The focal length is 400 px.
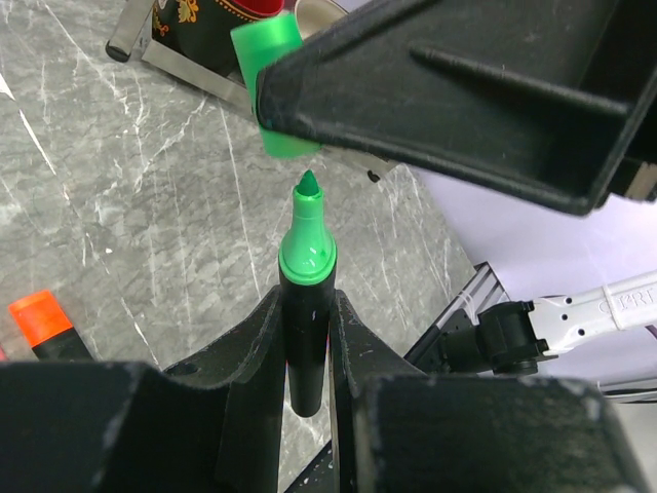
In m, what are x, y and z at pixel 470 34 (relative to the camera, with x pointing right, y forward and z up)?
(0.030, 0.084, 0.045)

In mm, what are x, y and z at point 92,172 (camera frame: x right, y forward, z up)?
(-207, 352, 68)

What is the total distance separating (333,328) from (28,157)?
33.6cm

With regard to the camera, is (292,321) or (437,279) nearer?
(292,321)

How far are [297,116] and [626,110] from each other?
7.0 centimetres

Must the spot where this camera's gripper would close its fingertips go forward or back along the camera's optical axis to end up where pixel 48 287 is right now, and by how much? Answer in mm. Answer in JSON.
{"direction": "forward", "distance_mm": 145}

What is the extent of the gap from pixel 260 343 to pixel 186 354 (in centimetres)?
27.9

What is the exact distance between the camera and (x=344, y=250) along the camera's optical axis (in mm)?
535

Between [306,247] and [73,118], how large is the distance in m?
0.356

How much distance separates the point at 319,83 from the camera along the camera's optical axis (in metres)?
0.085

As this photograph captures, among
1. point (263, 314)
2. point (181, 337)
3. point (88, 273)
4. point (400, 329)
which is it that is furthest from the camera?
point (400, 329)

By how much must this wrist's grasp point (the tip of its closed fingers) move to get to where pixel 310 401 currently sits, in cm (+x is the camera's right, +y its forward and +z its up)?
(-0.1, 0.6, -4.1)

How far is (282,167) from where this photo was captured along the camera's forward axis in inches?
20.46

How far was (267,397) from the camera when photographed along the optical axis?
3.30 inches

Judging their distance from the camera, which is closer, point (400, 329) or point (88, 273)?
point (88, 273)

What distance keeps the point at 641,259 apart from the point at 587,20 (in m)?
0.731

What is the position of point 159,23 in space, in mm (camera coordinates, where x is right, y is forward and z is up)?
(-172, 408, 232)

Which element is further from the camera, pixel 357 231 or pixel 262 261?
pixel 357 231

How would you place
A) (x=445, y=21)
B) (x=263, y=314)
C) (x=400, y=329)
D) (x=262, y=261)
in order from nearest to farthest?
(x=445, y=21), (x=263, y=314), (x=262, y=261), (x=400, y=329)

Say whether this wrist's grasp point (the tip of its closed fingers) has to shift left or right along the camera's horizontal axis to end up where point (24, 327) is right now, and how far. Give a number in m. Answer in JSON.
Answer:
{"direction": "left", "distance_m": 0.196}

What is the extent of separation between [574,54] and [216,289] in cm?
34.8

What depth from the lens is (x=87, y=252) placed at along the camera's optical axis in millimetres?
322

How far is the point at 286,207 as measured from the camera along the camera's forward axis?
49.5 cm

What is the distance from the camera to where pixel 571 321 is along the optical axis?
0.440 m

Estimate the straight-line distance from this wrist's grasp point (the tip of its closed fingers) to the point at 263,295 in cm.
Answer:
27.8

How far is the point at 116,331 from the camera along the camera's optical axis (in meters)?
0.312

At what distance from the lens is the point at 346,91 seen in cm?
8.7
